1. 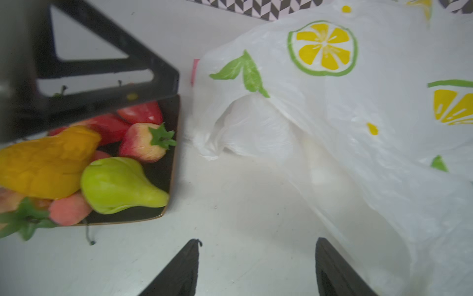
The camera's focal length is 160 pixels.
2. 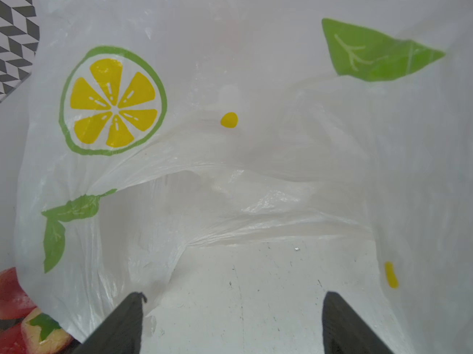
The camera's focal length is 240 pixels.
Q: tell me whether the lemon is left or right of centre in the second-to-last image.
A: Right.
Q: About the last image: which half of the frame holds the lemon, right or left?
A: Left.
